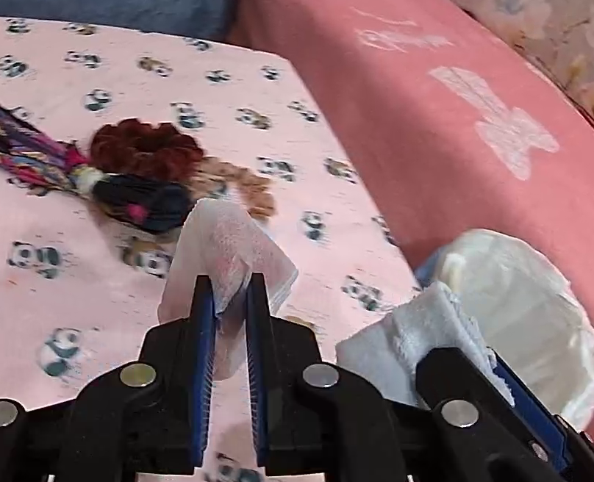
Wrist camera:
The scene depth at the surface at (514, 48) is 1.049 meters.
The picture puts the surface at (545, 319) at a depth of 0.514 meters.
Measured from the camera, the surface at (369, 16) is 0.669 meters away.
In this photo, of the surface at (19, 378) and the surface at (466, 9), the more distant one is the surface at (466, 9).
